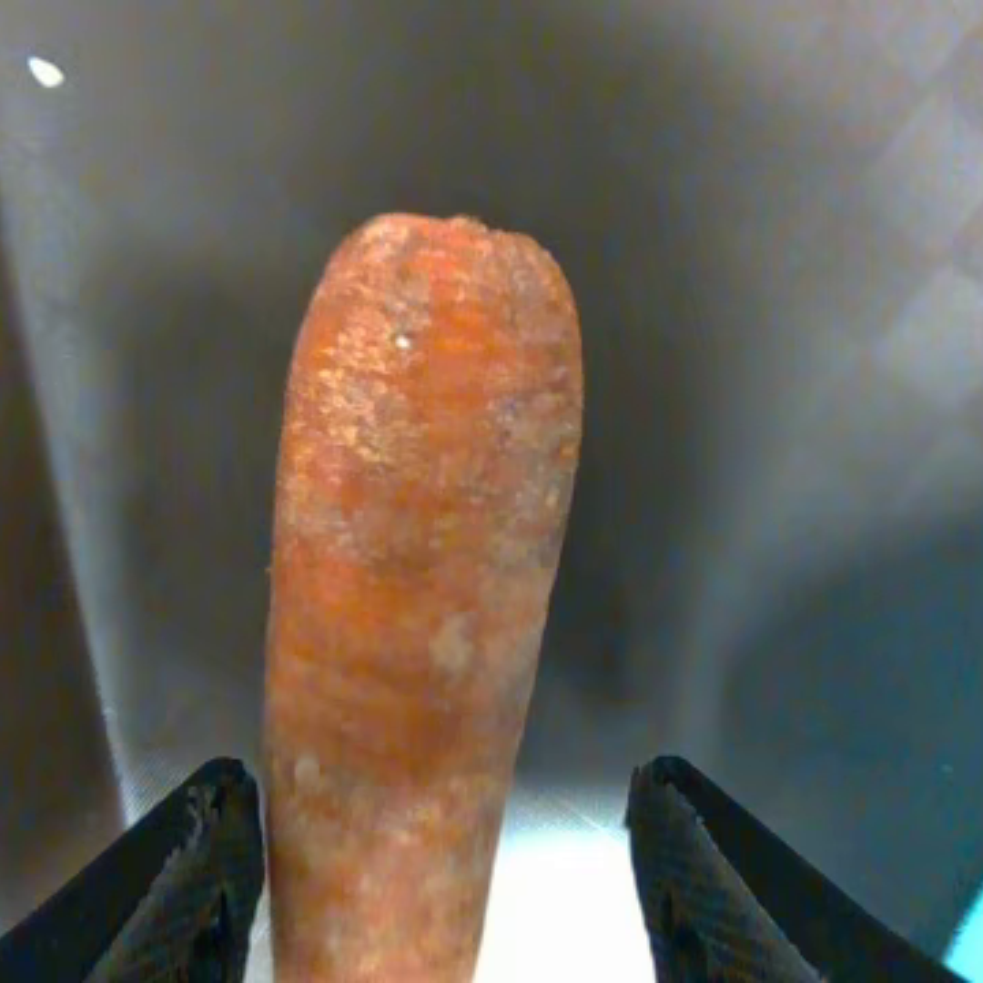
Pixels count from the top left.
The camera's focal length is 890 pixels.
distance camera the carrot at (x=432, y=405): 7.3 cm
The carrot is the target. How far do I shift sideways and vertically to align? right by 0.1 cm, up by 4.7 cm
